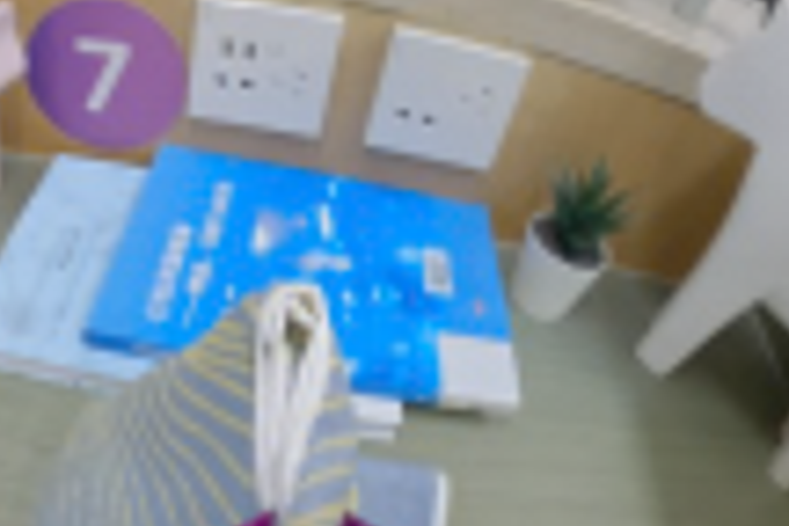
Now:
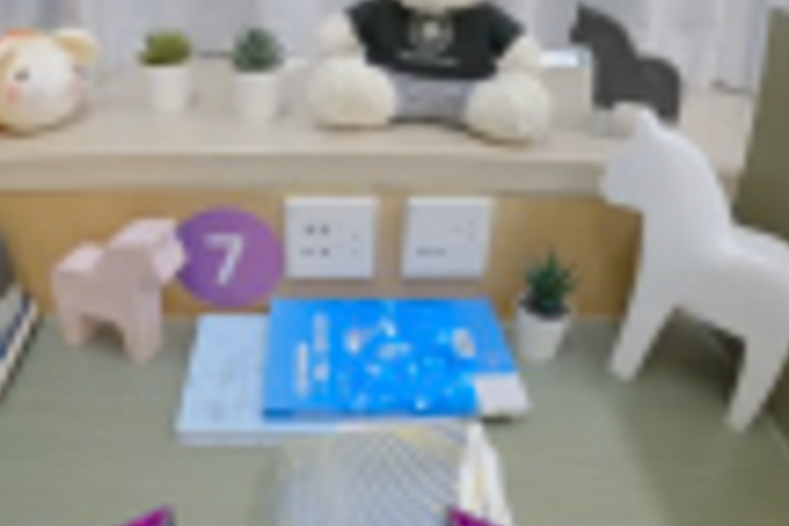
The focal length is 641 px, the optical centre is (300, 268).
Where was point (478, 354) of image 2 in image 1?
[456, 295]
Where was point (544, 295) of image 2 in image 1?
[573, 227]
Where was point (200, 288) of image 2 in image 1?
[61, 114]
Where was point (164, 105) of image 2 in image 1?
out of view
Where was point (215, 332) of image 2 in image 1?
[66, 184]
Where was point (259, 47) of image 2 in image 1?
out of view
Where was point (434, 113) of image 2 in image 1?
out of view
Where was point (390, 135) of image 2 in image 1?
out of view
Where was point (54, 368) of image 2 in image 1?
out of view
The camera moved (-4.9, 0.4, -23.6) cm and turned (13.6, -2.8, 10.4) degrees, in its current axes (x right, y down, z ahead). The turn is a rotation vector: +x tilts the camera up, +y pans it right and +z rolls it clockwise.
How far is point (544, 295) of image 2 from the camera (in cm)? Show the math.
Match in image 1: (573, 227)
Lens distortion: too large to triangulate
Depth by eye ~ 62.5 cm
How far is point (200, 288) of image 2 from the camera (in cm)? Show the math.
Match in image 1: (61, 114)
Lens distortion: too large to triangulate
Depth by eye ~ 68.4 cm
